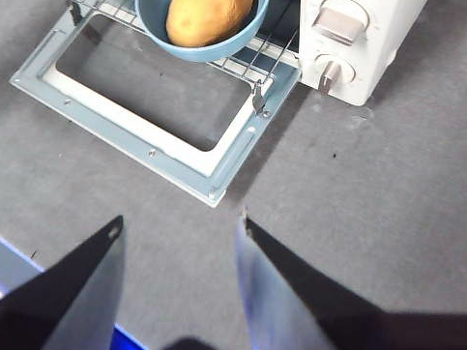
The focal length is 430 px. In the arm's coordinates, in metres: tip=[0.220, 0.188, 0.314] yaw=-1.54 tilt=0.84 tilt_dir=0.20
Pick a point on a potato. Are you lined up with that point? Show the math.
Potato: at (211, 2)
Where the gripper would land if lowered straight down: (238, 312)
Offset right in the picture ~ -0.004 m
Offset up in the picture ~ 0.237 m
Picture right, in the arm's axes = (cos(yaw), sin(yaw)) = (cos(-1.54), sin(-1.54)) = (0.031, -1.000)
Picture up, in the arm's axes = (-sin(yaw), cos(yaw)) = (1.000, 0.031)
Move = offset right * picture right + offset up * picture up = -0.004 * (0.031, -1.000) + 0.237 * (1.000, 0.031) = (0.237, 0.011) m
Goal = tip + move = (0.220, 0.188) + (0.237, 0.011) = (0.457, 0.199) m
Distance to move = sqrt(0.237**2 + 0.011**2) = 0.237 m
Lined up (within 0.02 m)? 0.237 >= 0.02, so no
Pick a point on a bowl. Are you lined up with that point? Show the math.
Bowl: at (155, 4)
Where the gripper would land if lowered straight down: (238, 312)
Offset right in the picture ~ -0.060 m
Offset up in the picture ~ 0.265 m
Picture right, in the arm's axes = (cos(yaw), sin(yaw)) = (cos(-1.54), sin(-1.54)) = (0.031, -1.000)
Picture up, in the arm's axes = (-sin(yaw), cos(yaw)) = (1.000, 0.031)
Move = offset right * picture right + offset up * picture up = -0.060 * (0.031, -1.000) + 0.265 * (1.000, 0.031) = (0.263, 0.068) m
Goal = tip + move = (0.220, 0.188) + (0.263, 0.068) = (0.483, 0.256) m
Distance to move = sqrt(0.263**2 + 0.068**2) = 0.272 m
Lined up (within 0.02 m)? 0.272 >= 0.02, so no
